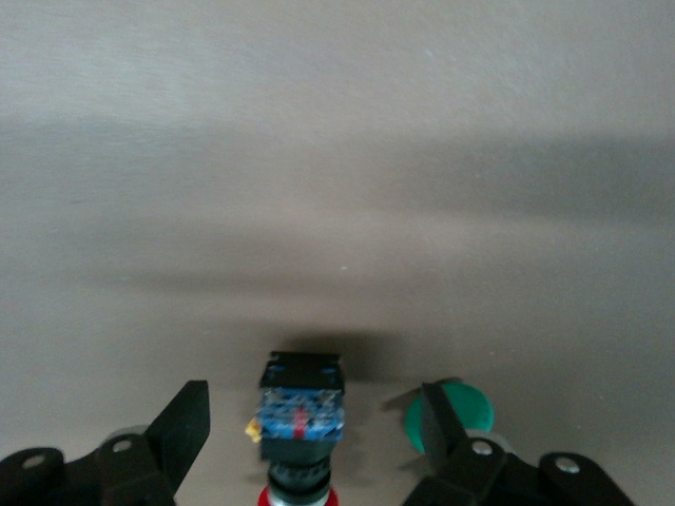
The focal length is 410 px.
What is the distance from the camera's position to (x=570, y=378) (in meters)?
0.194

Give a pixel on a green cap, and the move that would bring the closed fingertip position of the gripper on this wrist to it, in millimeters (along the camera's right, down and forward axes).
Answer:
(471, 406), offset (67, 3, 13)

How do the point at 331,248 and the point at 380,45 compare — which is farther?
the point at 331,248

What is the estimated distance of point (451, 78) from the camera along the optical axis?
0.155 meters

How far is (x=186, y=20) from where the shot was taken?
0.486ft

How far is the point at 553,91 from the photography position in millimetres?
156

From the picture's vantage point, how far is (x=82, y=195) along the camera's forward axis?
167mm

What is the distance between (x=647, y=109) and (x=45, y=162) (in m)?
0.239

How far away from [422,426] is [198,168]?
0.133 meters

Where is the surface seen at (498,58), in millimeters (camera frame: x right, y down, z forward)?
(59, -75, 152)

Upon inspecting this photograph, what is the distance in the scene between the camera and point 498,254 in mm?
176

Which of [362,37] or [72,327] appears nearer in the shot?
[362,37]

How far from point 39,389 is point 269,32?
0.194m

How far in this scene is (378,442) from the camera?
0.674ft

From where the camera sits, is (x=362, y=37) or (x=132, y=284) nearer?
(x=362, y=37)

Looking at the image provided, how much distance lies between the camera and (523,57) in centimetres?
15.2

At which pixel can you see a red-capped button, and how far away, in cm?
[303, 417], 16.7 cm

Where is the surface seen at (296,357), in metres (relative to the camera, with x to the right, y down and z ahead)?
(-0.020, 0.046, 0.186)

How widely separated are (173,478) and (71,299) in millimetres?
104
